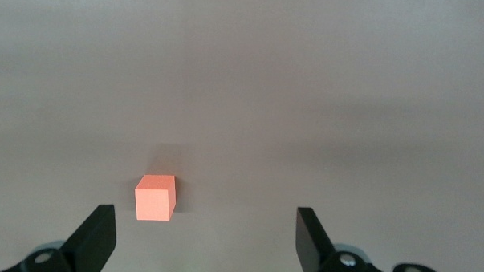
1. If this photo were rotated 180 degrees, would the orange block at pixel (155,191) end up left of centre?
no
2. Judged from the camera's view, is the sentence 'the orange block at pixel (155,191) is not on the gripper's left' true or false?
false
